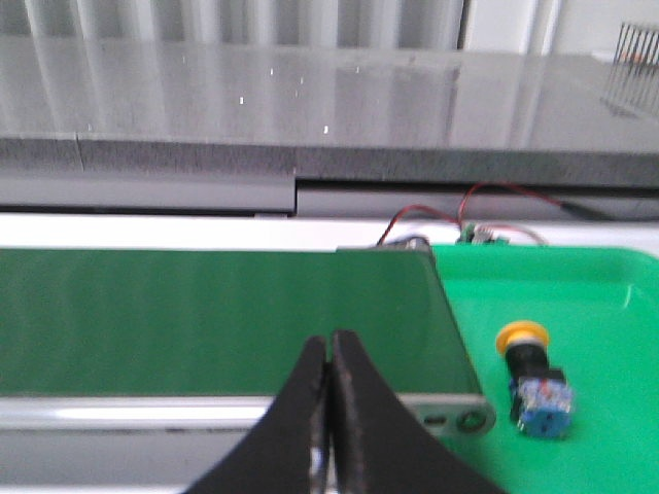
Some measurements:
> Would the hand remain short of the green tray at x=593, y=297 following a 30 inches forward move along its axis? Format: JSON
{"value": false}
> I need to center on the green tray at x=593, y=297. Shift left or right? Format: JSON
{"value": "right"}
